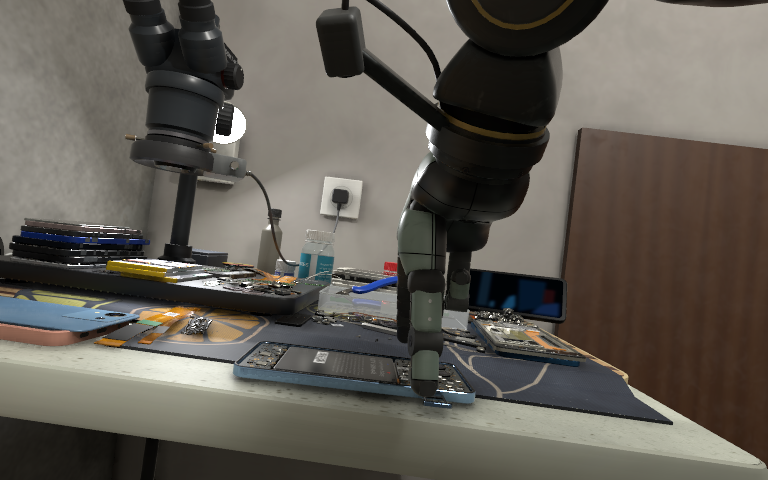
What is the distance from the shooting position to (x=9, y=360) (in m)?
0.259

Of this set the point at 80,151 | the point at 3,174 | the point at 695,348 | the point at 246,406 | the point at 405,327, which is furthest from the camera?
the point at 695,348

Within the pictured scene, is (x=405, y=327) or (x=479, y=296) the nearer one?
(x=405, y=327)

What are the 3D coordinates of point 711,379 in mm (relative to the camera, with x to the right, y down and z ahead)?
(675, 287, 865)

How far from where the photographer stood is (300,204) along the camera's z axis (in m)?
0.921

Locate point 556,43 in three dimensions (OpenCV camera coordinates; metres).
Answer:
(0.069, -0.079, 0.169)

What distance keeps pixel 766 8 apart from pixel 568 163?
1.775 ft

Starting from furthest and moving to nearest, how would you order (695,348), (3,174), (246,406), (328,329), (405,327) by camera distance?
(695,348) > (3,174) > (328,329) > (405,327) > (246,406)

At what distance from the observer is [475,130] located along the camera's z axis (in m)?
0.205

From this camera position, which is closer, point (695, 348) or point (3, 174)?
point (3, 174)

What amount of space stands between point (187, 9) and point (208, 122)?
0.357 feet

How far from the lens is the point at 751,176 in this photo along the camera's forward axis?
87.5 centimetres

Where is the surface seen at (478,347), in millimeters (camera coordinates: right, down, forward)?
(91, 104, 406)

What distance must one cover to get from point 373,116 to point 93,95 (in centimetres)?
51.9

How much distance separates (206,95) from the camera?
449 millimetres

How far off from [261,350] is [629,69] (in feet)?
3.184

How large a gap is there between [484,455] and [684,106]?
3.196 ft

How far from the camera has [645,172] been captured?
2.893ft

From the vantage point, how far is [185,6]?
40.5cm

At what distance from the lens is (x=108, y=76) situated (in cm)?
75.5

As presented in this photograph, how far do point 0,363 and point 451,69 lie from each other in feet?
1.031

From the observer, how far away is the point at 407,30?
0.191 meters

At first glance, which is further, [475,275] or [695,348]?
[695,348]
